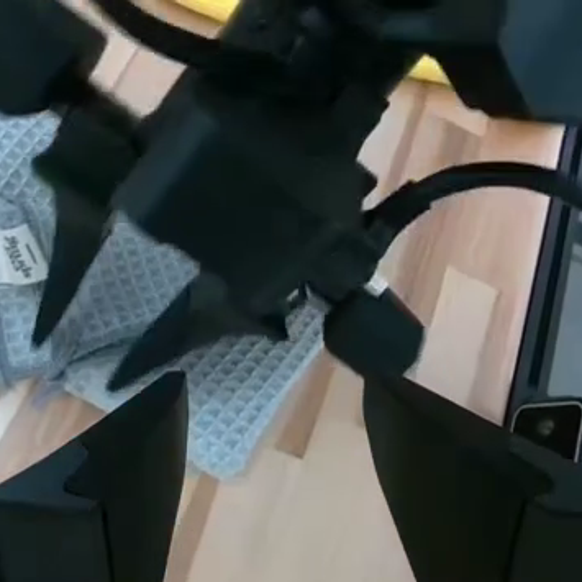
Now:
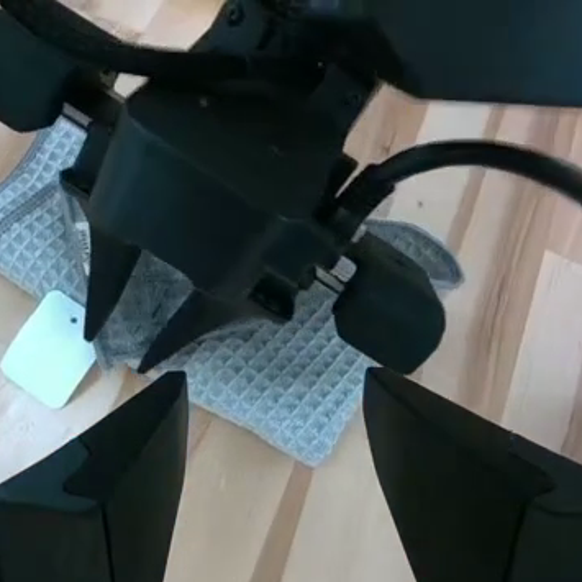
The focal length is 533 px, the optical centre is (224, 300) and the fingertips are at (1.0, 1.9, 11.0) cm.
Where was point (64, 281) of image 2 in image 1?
out of view
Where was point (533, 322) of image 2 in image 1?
[435, 330]
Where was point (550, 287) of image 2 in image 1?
[450, 299]
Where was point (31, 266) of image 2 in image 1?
out of view
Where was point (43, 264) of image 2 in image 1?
out of view
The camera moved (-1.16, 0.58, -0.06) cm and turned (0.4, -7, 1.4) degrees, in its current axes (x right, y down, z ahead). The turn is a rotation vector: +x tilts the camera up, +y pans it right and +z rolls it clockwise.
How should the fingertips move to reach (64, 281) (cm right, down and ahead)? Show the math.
Same point in image 1: out of view, so can't triangulate
Depth by eye ≈ 25.1 cm
Right of the camera = (x - centre x) × depth / focal length = (64 - 224) × 25.1 / 533 = -7.5 cm
Down from the camera = (y - centre y) × depth / focal length = (281 - 300) × 25.1 / 533 = -0.9 cm
Offset = (right, down, depth) - fingertips = (-7.5, -0.9, 25.1) - (1.0, 1.9, 11.0) = (-8.5, -2.8, 14.1) cm
Is that point where the fingertips would close? no
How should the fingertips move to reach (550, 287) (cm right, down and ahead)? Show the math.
Same point in image 1: (450, 299)
Lens distortion: small, but the point shifts too little to triangulate reliably
Depth by eye ≈ 28.6 cm
Right of the camera ≈ 17.7 cm
Down from the camera ≈ -0.7 cm
Offset = (right, down, depth) - fingertips = (17.7, -0.7, 28.6) - (1.0, 1.9, 11.0) = (16.7, -2.6, 17.6) cm
Is that point where the fingertips would close? no
